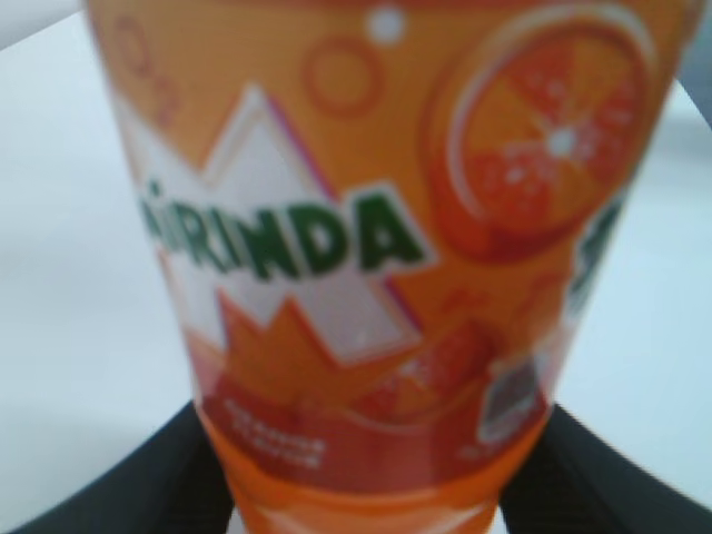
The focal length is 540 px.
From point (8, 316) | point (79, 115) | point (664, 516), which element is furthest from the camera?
point (79, 115)

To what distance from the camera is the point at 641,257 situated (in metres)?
0.26

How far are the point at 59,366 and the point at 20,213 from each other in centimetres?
9.5

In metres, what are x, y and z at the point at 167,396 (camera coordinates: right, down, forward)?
(-0.070, 0.053, 0.199)

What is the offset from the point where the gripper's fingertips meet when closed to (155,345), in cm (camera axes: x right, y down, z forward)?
(-8.2, 0.4, 9.4)

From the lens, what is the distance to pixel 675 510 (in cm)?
6.9

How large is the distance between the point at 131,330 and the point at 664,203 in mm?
271

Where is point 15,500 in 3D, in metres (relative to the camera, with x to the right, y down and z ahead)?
(-0.106, 0.076, 0.168)

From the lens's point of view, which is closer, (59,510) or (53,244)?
(59,510)

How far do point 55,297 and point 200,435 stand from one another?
16.6 cm

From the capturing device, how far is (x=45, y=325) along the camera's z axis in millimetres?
215

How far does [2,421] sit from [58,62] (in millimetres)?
260

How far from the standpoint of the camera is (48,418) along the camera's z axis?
188 mm

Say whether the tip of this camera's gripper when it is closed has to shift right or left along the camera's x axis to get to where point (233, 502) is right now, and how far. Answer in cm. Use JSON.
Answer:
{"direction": "left", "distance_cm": 2.7}

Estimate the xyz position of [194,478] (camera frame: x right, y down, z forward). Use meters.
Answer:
(-0.026, 0.036, 0.087)

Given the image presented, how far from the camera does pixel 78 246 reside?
9.69 inches

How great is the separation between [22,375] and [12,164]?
134 mm

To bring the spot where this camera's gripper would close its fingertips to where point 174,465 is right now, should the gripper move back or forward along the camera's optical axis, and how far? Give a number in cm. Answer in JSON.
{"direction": "back", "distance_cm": 3.8}

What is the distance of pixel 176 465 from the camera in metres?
0.08

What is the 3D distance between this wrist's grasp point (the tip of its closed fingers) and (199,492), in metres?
0.04

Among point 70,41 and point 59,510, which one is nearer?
point 59,510

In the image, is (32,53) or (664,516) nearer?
(664,516)

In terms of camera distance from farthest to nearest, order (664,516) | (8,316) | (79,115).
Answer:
(79,115), (8,316), (664,516)

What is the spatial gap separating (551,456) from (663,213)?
0.25 metres

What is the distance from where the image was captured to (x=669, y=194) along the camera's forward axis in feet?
0.99

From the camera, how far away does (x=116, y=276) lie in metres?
0.24

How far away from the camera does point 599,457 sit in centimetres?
8.2
